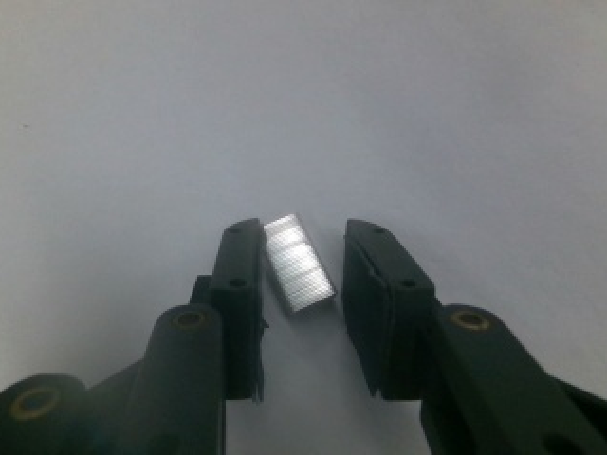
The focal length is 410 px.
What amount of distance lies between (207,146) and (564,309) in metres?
0.108

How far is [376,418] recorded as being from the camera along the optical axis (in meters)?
0.108

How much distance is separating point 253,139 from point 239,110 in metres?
0.010

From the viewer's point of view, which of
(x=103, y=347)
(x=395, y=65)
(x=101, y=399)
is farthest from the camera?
(x=395, y=65)

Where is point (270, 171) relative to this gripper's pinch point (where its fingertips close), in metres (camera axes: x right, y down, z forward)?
(-0.009, -0.023, 0.008)

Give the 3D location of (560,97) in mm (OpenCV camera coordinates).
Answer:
(76, -39, 130)

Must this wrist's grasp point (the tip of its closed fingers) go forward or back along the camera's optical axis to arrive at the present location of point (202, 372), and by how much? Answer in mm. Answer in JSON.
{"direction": "back", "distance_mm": 57}

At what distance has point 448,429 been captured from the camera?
62mm

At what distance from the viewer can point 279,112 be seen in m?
0.125

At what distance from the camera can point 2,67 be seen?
0.124 m

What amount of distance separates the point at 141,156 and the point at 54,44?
0.168ft

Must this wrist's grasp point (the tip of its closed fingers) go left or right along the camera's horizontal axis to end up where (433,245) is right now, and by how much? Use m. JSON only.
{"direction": "right", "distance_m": 0.037}

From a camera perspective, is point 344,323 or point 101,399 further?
point 344,323

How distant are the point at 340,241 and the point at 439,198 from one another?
3.1 cm

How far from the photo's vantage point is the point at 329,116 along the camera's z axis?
12.5cm

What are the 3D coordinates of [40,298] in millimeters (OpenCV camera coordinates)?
(-74, 20, 109)

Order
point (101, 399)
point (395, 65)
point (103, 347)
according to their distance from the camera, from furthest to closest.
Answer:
point (395, 65)
point (103, 347)
point (101, 399)

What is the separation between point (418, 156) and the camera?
0.406 ft

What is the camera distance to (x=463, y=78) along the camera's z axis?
130mm

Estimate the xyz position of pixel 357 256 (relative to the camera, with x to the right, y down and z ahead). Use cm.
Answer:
(1.1, 0.6, 8.5)

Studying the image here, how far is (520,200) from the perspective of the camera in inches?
4.80

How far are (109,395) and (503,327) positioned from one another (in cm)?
6.2

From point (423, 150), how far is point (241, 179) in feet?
0.177

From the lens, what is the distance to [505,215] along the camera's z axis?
121mm

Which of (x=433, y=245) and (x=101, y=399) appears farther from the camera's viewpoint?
(x=433, y=245)

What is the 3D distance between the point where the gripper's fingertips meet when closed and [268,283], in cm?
1.2
